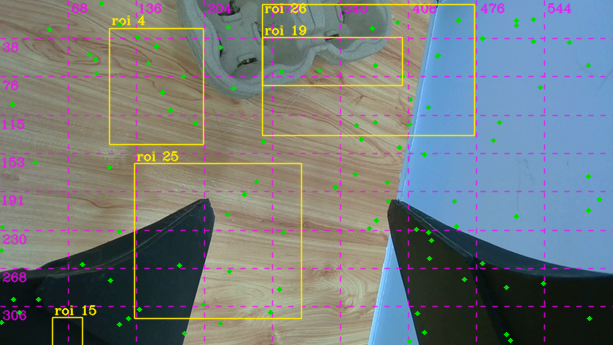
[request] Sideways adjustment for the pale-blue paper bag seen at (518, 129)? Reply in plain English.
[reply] It comes to 27.8 centimeters right.
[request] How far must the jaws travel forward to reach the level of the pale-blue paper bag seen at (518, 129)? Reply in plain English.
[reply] Around 21.1 centimeters to go.
